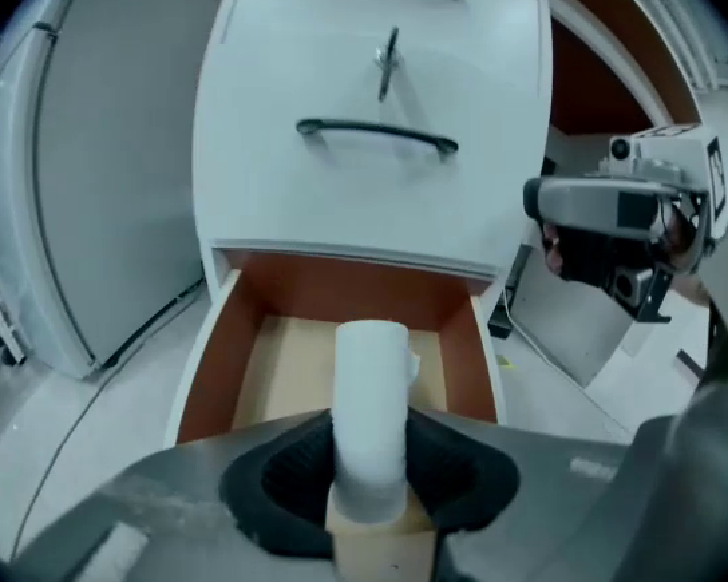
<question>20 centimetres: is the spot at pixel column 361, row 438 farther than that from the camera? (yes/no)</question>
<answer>no</answer>
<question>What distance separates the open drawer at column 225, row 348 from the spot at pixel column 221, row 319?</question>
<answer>about 3.2 centimetres</answer>
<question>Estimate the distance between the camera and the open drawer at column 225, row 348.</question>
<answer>about 18.1 centimetres</answer>
